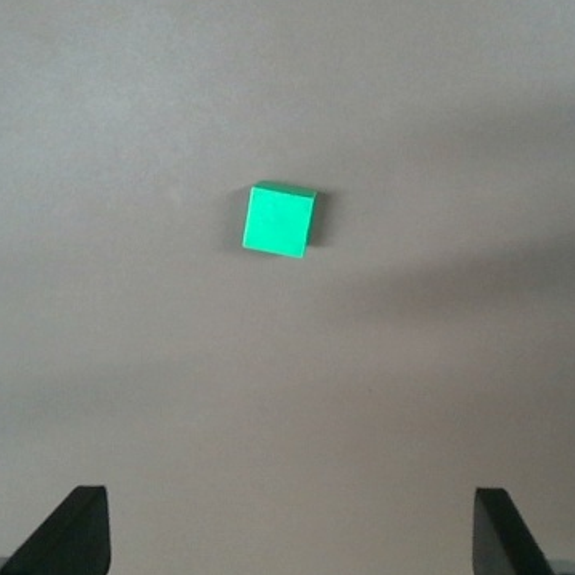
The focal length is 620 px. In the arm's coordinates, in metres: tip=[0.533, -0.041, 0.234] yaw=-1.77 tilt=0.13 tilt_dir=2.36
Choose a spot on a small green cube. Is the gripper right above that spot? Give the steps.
Small green cube: at (279, 221)
Going straight down, the gripper lands at: (340, 320)
Error right in the picture ≈ -0.033 m
Error up in the picture ≈ 0.065 m
Picture right, in the arm's axes = (cos(yaw), sin(yaw)) = (cos(-1.77), sin(-1.77)) = (-0.198, -0.980)
Picture up, in the arm's axes = (-sin(yaw), cos(yaw)) = (0.980, -0.198)
Move = error right * picture right + error up * picture up = -0.033 * (-0.198, -0.980) + 0.065 * (0.980, -0.198) = (0.070, 0.019) m
Target = tip + move = (0.533, -0.041) + (0.070, 0.019) = (0.603, -0.022) m
Length of the move = sqrt(0.070^2 + 0.019^2) = 0.073 m
Lined up (within 0.02 m)? 0.073 >= 0.02, so no
